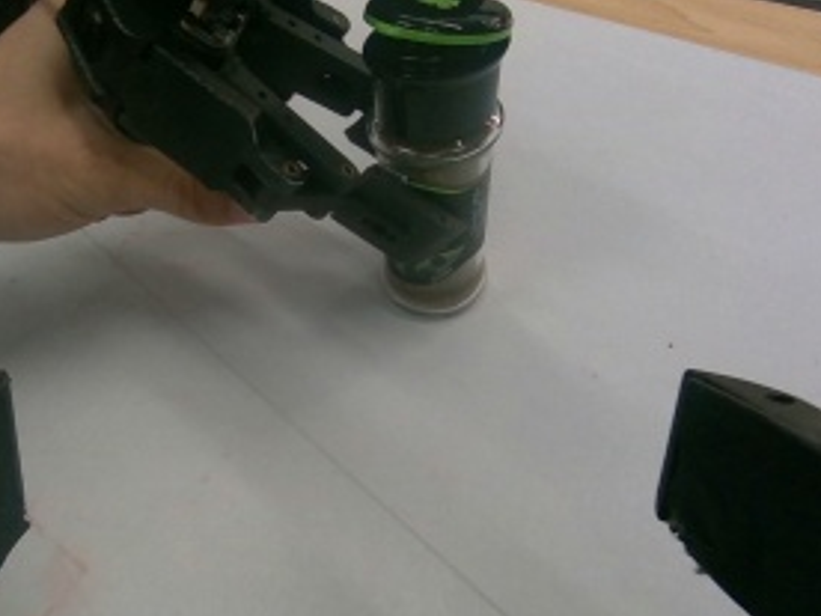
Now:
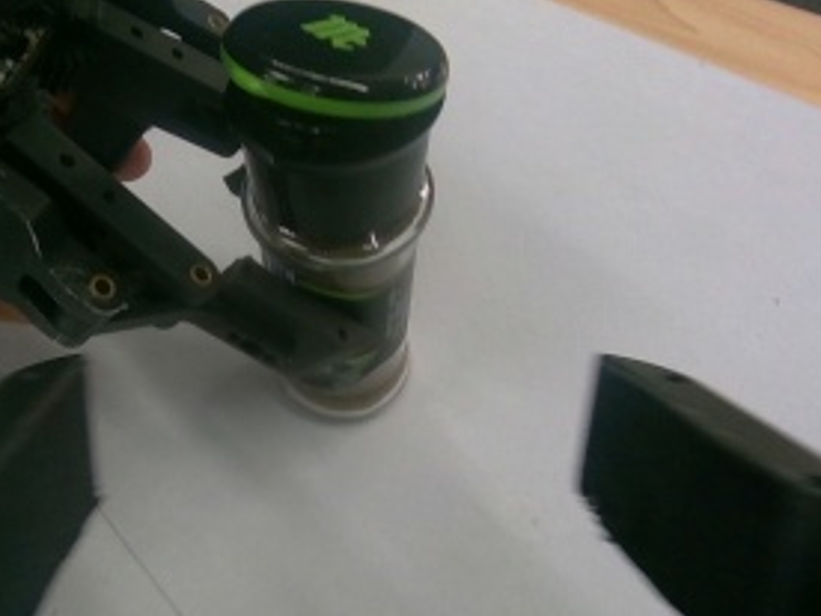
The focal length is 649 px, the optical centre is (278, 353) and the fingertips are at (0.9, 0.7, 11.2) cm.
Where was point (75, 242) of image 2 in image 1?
[273, 141]
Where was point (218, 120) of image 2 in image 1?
[341, 86]
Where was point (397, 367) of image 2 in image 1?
[477, 271]
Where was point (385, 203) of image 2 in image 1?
[470, 115]
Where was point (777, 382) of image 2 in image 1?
[787, 272]
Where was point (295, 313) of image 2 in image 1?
[409, 201]
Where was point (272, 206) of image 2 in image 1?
[391, 125]
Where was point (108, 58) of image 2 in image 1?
[273, 40]
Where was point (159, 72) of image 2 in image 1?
[306, 50]
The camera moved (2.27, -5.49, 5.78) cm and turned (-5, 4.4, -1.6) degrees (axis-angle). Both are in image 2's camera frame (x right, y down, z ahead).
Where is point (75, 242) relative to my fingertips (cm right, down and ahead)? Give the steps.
Same point in image 1: (273, 141)
Lens distortion: small
With the camera's turn undone = (273, 141) rotated by (5, -4.4, 1.6) degrees = (229, 75)
Shift in y = 75 - 242 = -167 px
Pixels from centre = 75 - 353 = -278 px
Depth = (focal length * move down - pixels from centre * move ahead) / shift = (649 * (-5.49) - (-278) * 5.78) / (-167) = (-3563.01 - (-1606.84)) / (-167) = -1956.17 / (-167) = 11.7 cm
Right of the camera = (x - centre x) * depth / focal length = (75 - 278) * 11.7 / 649 = -3.7 cm
Down from the camera = (y - centre y) * depth / focal length = (242 - 353) * 11.7 / 649 = -2.0 cm
Offset = (right, down, depth) - fingertips = (-3.7, -2.0, 11.7) - (0.9, 0.7, 11.2) = (-4.6, -2.7, 0.5) cm
Between the fingers? no
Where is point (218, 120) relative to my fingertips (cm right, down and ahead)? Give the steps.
Same point in image 1: (341, 86)
Lens distortion: small
With the camera's turn undone = (341, 86) rotated by (5, -4.4, 1.6) degrees = (301, 20)
Shift in y = 20 - 120 = -100 px
Pixels from centre = 20 - 353 = -333 px
Depth = (focal length * move down - pixels from centre * move ahead) / shift = (649 * (-5.49) - (-333) * 5.78) / (-100) = (-3563.01 - (-1924.74)) / (-100) = -1638.27 / (-100) = 16.4 cm
Right of the camera = (x - centre x) * depth / focal length = (218 - 278) * 16.4 / 649 = -1.5 cm
Down from the camera = (y - centre y) * depth / focal length = (120 - 353) * 16.4 / 649 = -5.9 cm
Offset = (right, down, depth) - fingertips = (-1.5, -5.9, 16.4) - (0.9, 0.7, 11.2) = (-2.4, -6.6, 5.2) cm
Between the fingers? no
